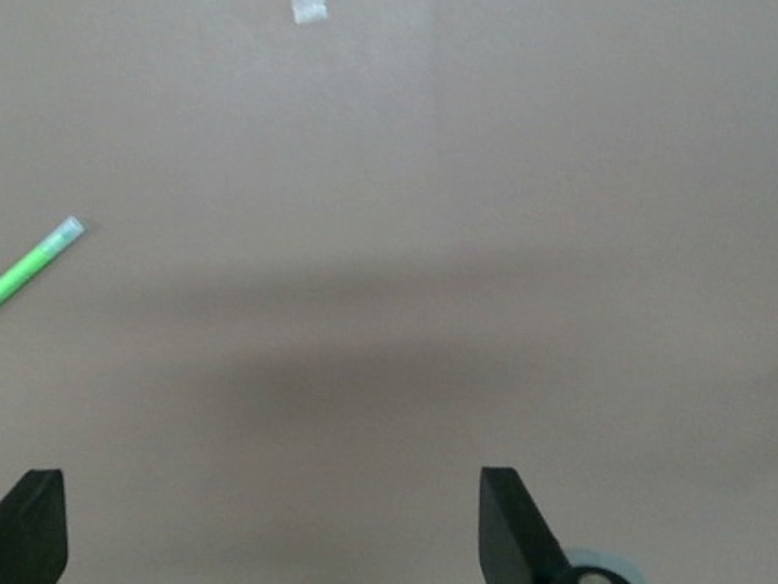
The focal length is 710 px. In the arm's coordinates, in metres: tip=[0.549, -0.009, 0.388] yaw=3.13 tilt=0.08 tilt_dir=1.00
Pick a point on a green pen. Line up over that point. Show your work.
Green pen: pixel (60, 239)
Where the gripper would land: (328, 218)
Offset right in the image ≈ -0.213 m
Offset up in the image ≈ -0.014 m
Image right, in the arm's axes = (cos(yaw), sin(yaw)) = (cos(3.13), sin(3.13)) = (-1.000, 0.012)
Image up, in the arm's axes = (-sin(yaw), cos(yaw)) = (-0.012, -1.000)
Move = offset right · image right + offset up · image up = -0.213 · (-1.000, 0.012) + (-0.014) · (-0.012, -1.000) = (0.213, 0.011) m
Goal = tip + move = (0.549, -0.009) + (0.213, 0.011) = (0.762, 0.002) m
Distance to move = √(0.213² + 0.011²) = 0.213 m
Already lined up (within 0.02 m)? 0.213 ≥ 0.02, so no
